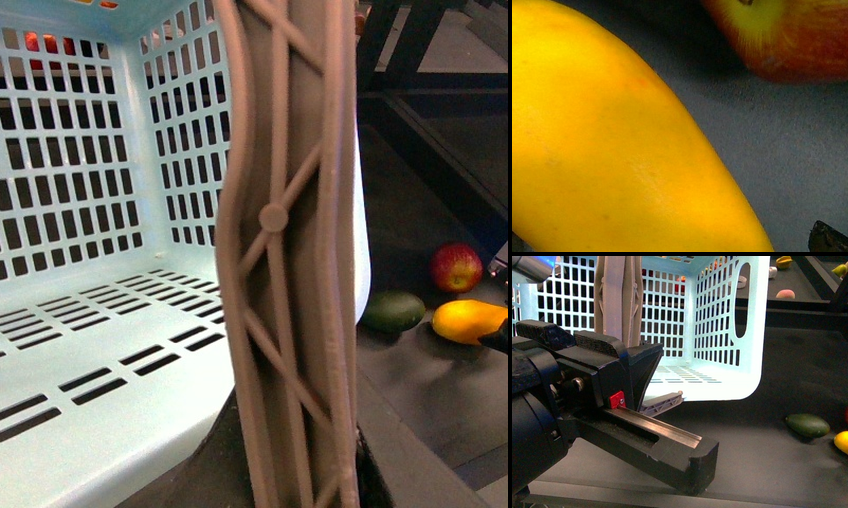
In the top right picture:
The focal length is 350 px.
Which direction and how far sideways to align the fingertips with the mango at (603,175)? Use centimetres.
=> 1.3 cm to the left
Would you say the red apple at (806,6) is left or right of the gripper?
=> right
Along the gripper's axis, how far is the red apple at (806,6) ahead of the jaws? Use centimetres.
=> 0.7 cm
